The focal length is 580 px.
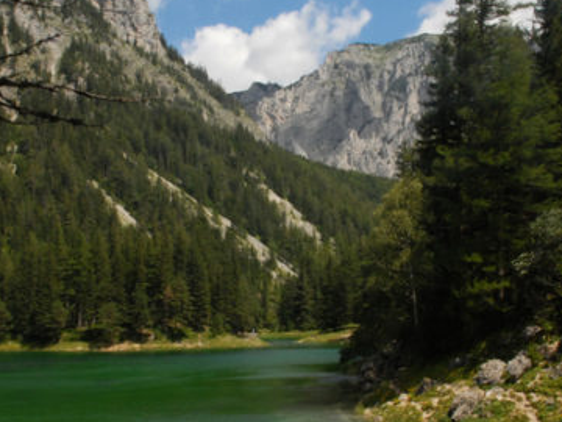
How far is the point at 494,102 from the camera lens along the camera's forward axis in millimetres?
29488

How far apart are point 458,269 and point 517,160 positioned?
20.1 ft

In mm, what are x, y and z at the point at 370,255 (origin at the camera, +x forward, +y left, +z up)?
(41600, -6534, -3277)

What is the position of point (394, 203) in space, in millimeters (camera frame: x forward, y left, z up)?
(40300, -7931, 434)

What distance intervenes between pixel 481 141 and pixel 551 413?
524 inches

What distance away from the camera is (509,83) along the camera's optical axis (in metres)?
29.1

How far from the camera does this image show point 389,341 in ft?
145

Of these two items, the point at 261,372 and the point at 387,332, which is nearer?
the point at 387,332

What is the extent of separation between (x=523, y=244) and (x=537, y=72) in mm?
20909

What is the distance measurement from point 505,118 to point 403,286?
46.6 ft

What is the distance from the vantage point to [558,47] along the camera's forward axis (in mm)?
45688

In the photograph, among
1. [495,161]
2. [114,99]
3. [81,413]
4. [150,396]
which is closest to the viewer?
[114,99]

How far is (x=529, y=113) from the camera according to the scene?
29.5 meters

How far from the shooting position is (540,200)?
30.1 metres

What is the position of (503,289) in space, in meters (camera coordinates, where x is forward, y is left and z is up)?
(28.39, -11.09, -3.95)

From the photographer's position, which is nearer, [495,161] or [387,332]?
[495,161]

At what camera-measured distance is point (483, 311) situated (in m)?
28.9

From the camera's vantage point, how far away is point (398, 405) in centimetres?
2737

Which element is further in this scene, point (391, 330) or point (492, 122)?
point (391, 330)

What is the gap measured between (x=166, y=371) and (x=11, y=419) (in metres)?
29.4

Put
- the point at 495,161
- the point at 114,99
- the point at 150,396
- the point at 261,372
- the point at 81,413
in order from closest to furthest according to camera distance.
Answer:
1. the point at 114,99
2. the point at 495,161
3. the point at 81,413
4. the point at 150,396
5. the point at 261,372

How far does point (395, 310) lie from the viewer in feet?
132

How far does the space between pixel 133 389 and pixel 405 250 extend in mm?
23531
